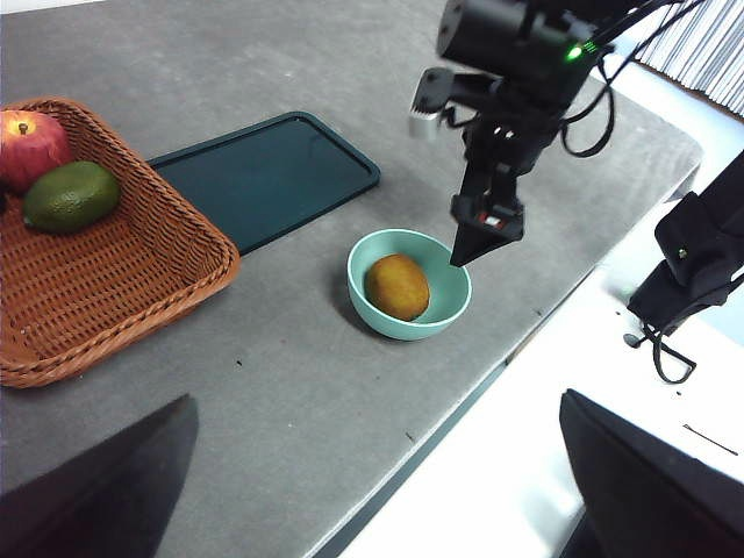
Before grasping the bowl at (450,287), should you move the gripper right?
Yes

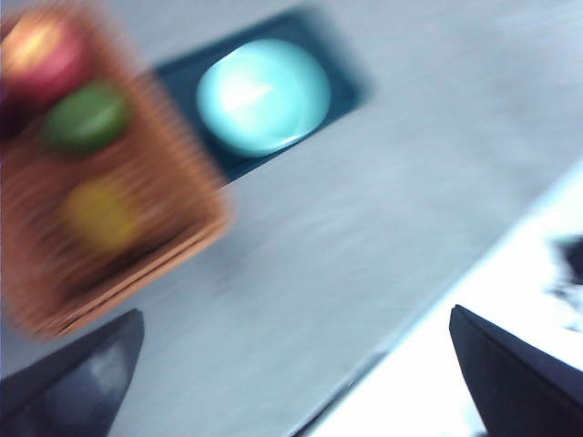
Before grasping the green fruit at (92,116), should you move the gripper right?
No

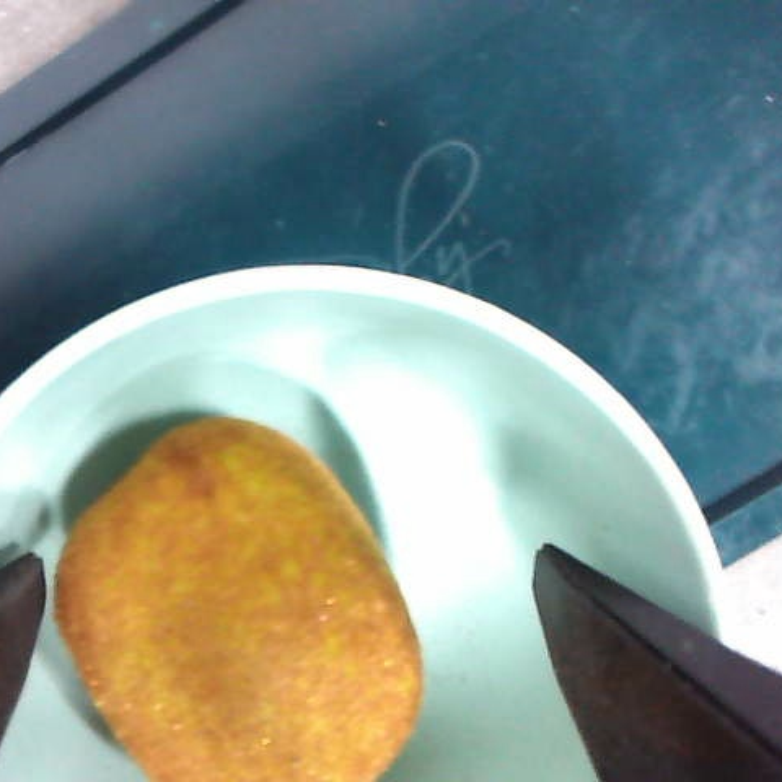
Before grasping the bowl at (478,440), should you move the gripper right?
Yes

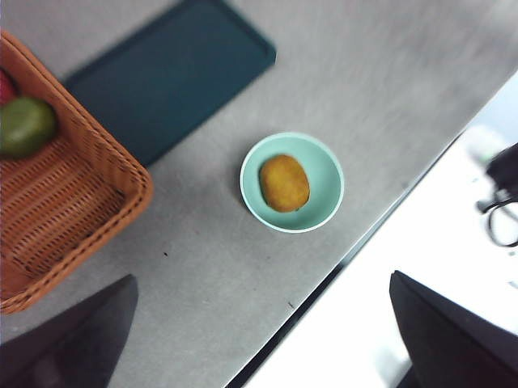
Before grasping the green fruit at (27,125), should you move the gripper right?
No

